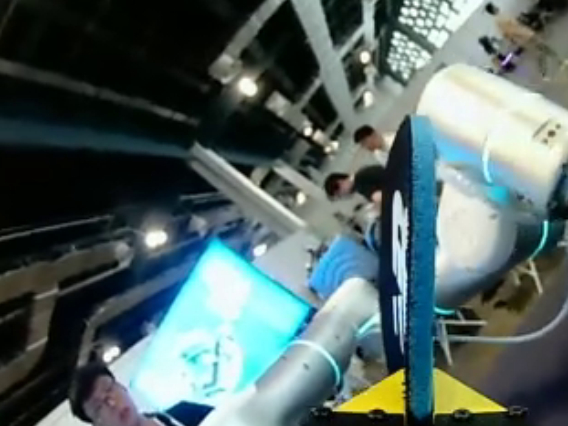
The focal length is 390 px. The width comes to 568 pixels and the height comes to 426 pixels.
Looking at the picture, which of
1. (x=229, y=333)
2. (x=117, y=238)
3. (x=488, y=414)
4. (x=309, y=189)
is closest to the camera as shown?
(x=488, y=414)

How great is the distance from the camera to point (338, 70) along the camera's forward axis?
7636 mm

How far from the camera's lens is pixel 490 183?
12.86 inches

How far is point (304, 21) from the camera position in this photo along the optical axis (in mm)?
6284

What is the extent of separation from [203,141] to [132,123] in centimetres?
184.7

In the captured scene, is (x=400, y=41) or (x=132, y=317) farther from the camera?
(x=400, y=41)

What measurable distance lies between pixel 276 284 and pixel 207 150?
5521mm

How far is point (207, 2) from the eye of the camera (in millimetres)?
4989

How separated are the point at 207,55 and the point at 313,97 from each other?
2953 millimetres

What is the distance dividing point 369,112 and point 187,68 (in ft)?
13.026

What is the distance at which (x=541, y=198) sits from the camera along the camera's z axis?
252 millimetres

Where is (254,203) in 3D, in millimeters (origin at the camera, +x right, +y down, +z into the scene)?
(-545, -166, 7094)

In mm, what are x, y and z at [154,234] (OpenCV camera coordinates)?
(-2540, 378, 7135)

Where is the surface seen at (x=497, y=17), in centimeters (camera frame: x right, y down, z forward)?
(388.1, -402.7, 607.8)

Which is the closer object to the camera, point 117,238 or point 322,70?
point 117,238

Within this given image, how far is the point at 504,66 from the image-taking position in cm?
626.7

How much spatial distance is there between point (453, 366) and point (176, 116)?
5.616 m

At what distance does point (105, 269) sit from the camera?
250.04 inches

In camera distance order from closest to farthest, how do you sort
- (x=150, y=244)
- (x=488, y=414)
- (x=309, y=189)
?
1. (x=488, y=414)
2. (x=150, y=244)
3. (x=309, y=189)

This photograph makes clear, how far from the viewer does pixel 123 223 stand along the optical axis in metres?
6.381

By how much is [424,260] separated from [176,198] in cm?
748.7

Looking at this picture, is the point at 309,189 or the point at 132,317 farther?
the point at 309,189

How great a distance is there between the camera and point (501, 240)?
1.129 ft
